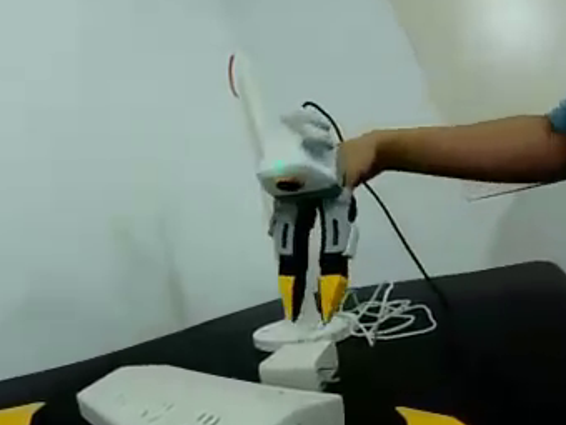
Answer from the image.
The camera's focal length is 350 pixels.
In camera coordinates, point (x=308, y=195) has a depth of 14.3 inches.
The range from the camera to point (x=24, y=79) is 20.1 inches.
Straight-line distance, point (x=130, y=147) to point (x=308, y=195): 18.9 inches.
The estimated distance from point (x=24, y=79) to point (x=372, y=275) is 34.8 inches.
